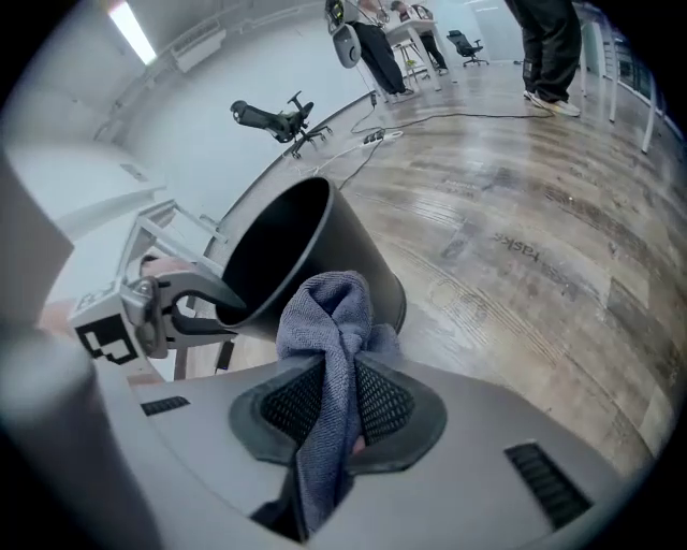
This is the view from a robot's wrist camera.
Prompt: how far is the spot at pixel [379, 194] from the spot at pixel [415, 239] in real life
In m, please.
Response: 0.256

Prompt: Estimate how far from the lens the spot at pixel [423, 131] is. In m, please.
Response: 0.617

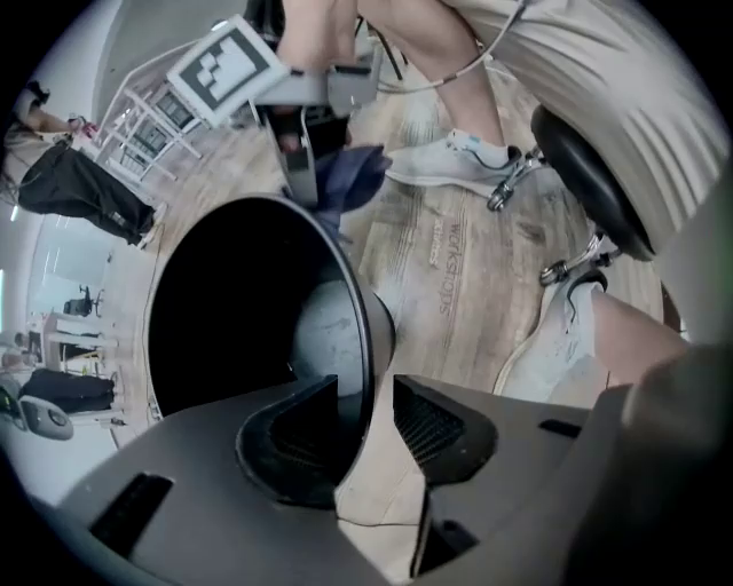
Prompt: how far is the spot at pixel [381, 240] from the spot at pixel [412, 198] in real life
In m, please.
Response: 0.129

Prompt: Estimate how far from the lens the spot at pixel [412, 198] is. In m, please.
Response: 0.357

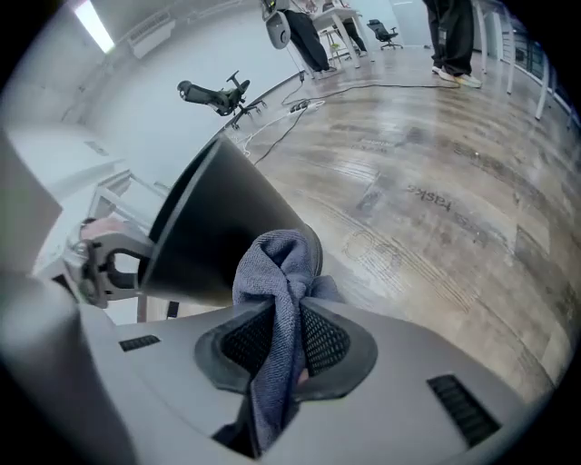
Prompt: how far is the spot at pixel [292, 236] from the spot at pixel [381, 145] in real life
In m, please.
Response: 0.430

Prompt: Estimate how far from the lens the spot at pixel [327, 117] is. In m, please.
Response: 0.549

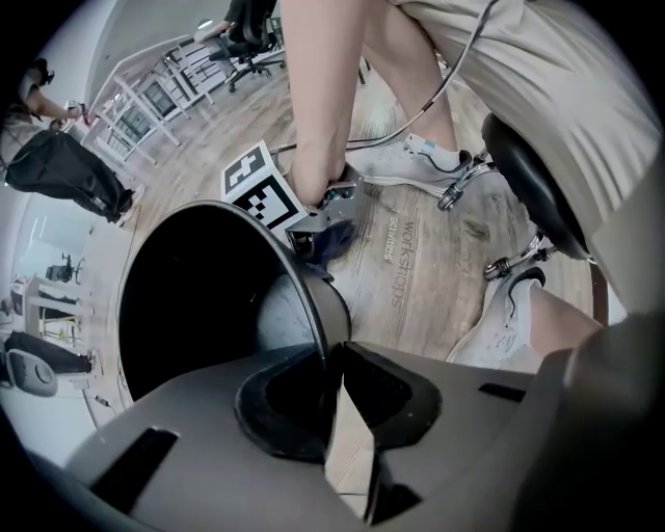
Prompt: how far is the spot at pixel [463, 292] from the spot at pixel [358, 221] in real life
In m, please.
Response: 0.279

Prompt: Estimate how far from the lens the spot at pixel [391, 241] is. In m, please.
Response: 0.327

